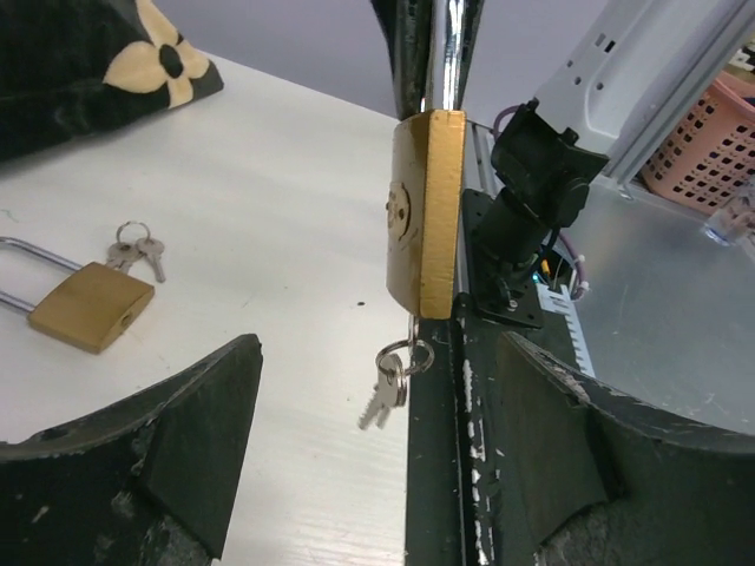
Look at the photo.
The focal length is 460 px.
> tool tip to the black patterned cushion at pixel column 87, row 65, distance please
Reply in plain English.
About 38.0 cm from the black patterned cushion.
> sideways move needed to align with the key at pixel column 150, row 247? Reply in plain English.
My estimate is 17.2 cm left.
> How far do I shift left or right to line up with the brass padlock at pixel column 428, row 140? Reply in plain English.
Probably 1.3 cm right.
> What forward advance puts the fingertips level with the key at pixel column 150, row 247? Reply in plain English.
16.0 cm ahead.
